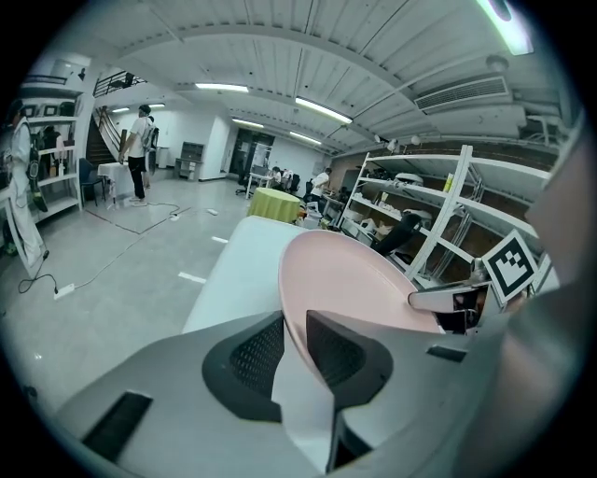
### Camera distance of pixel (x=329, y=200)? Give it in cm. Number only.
412.0

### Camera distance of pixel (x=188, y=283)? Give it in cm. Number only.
98.8

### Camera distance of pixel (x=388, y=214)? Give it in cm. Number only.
177.7

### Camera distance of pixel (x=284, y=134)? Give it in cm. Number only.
494.3

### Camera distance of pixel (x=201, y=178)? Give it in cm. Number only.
422.1

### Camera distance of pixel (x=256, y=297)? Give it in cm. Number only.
23.7

